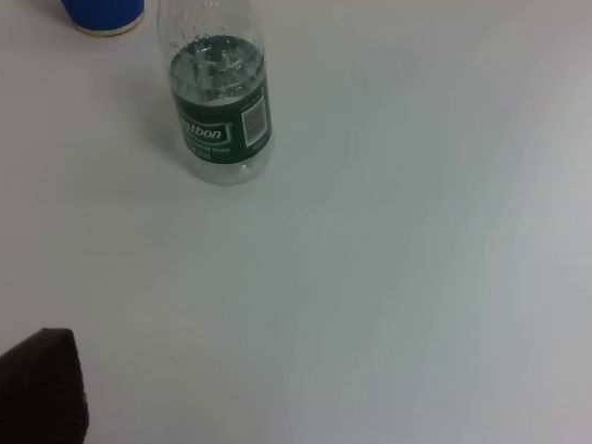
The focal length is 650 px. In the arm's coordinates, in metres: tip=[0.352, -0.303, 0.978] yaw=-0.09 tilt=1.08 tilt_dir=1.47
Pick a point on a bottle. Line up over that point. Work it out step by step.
Bottle: at (218, 99)
Going straight down, the gripper lands: below the image
Error right in the image ≈ -0.073 m
Error up in the image ≈ 0.243 m
Image right, in the arm's axes = (cos(yaw), sin(yaw)) = (cos(-0.09), sin(-0.09)) = (0.996, -0.090)
Image up, in the arm's axes = (-sin(yaw), cos(yaw)) = (0.090, 0.996)
Move = error right × image right + error up × image up = -0.073 × (0.996, -0.090) + 0.243 × (0.090, 0.996) = (-0.051, 0.249) m
Target = tip + move = (0.352, -0.303) + (-0.051, 0.249) = (0.301, -0.054) m
Distance to move = √((-0.051)² + 0.249²) = 0.254 m
Lined up before moving (within 0.02 m)? 0.254 ≥ 0.02, so no
